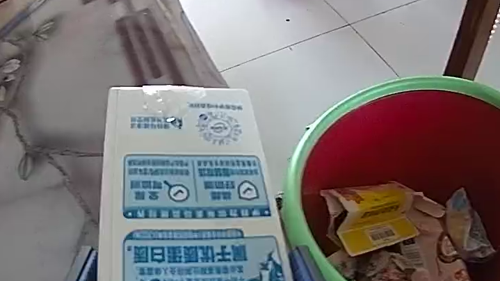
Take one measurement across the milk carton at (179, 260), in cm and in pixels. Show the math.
True span ≈ 5.2 cm
Opposite edges: (98, 264), (289, 255)
Span in the image = sqrt((289 - 98)^2 + (264 - 255)^2) = 191 px
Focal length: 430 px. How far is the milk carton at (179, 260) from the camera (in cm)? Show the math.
Depth = focal length * true span / span in the image = 430 * 5.2 / 191 = 11.7 cm
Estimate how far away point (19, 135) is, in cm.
41.0
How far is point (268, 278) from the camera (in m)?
0.11
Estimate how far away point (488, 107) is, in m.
0.33
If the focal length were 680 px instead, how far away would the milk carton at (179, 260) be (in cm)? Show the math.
Depth = focal length * true span / span in the image = 680 * 5.2 / 191 = 18.5 cm
